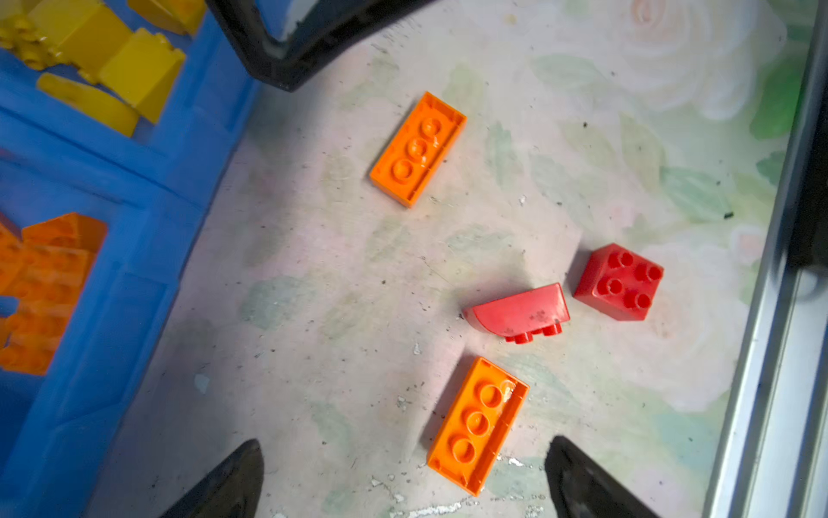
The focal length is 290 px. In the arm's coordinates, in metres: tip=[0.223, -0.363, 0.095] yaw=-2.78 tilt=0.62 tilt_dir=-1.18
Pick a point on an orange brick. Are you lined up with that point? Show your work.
Orange brick: at (406, 166)
Where the gripper would land if lowered vertically: (408, 387)
Error right in the picture ≈ -0.001 m
Error up in the picture ≈ 0.128 m
Picture right, in the arm's axes = (cos(yaw), sin(yaw)) = (cos(-2.78), sin(-2.78)) = (-0.935, -0.354)
Picture up, in the arm's axes = (-sin(yaw), cos(yaw)) = (0.354, -0.935)
Move = error right · picture right + error up · picture up = -0.001 · (-0.935, -0.354) + 0.128 · (0.354, -0.935) = (0.046, -0.119) m
Goal = tip + move = (0.223, -0.363) + (0.046, -0.119) = (0.269, -0.482) m
Distance to move = √(0.046² + (-0.119)²) = 0.128 m
Lined up (within 0.02 m)? 0.128 ≥ 0.02, so no
